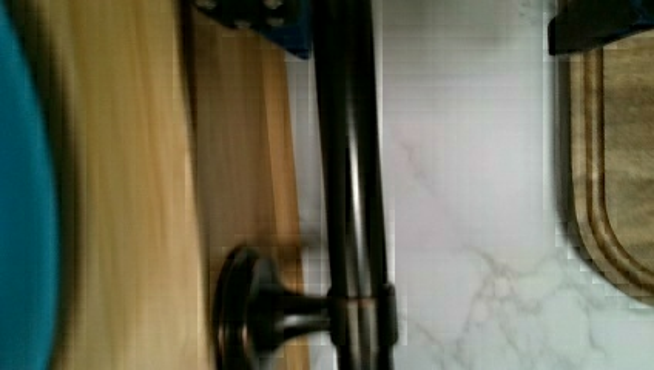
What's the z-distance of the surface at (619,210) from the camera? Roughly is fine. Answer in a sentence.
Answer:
The surface at (619,210) has a depth from the camera of 9 inches.
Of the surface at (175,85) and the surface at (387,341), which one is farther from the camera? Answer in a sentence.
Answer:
Of the surface at (387,341) and the surface at (175,85), the one with the larger depth is the surface at (387,341).
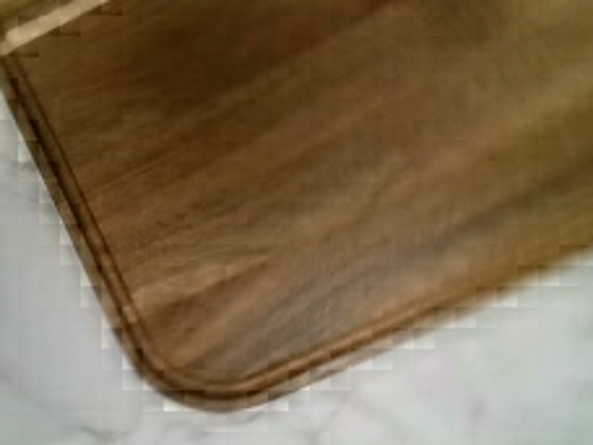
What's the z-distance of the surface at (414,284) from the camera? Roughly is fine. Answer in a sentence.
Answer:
The surface at (414,284) has a depth from the camera of 16 inches.
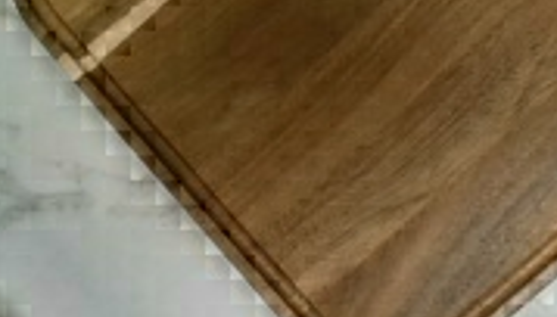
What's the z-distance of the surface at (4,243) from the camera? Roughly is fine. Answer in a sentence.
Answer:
The surface at (4,243) has a depth from the camera of 19 inches.
